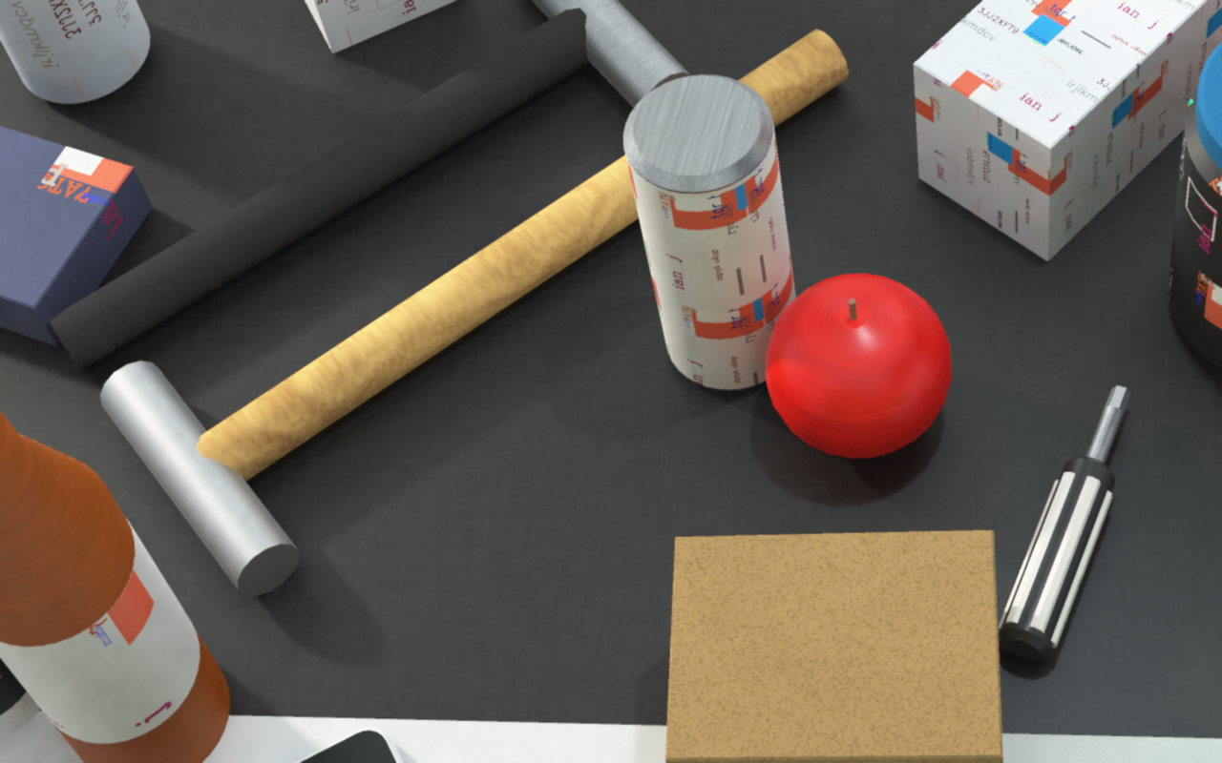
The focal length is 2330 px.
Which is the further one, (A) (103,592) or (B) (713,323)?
(B) (713,323)

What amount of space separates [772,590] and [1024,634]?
3.82 inches

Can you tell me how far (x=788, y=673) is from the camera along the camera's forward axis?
2.524 ft

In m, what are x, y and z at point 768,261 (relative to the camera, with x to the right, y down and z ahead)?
(0.057, -0.044, 0.852)

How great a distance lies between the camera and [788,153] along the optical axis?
975 mm

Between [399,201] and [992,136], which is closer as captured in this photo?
[992,136]

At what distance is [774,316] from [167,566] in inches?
10.01

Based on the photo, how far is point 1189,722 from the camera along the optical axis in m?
0.811

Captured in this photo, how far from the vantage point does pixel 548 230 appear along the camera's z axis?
3.079 ft

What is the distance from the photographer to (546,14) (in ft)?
3.353

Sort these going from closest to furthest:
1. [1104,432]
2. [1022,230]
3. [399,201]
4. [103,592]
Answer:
[103,592] → [1104,432] → [1022,230] → [399,201]

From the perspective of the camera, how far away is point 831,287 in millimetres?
861

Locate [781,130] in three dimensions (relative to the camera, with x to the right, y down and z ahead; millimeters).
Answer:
(72, -106, 982)

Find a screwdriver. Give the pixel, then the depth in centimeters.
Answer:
(1063, 544), 83.3 centimeters

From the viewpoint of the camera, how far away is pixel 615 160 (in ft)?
3.234

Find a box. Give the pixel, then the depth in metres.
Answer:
[834,649], 0.772 metres

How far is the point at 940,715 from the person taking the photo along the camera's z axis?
2.472 feet

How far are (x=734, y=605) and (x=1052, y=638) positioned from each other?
0.392ft

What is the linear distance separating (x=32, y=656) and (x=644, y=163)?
0.870 ft
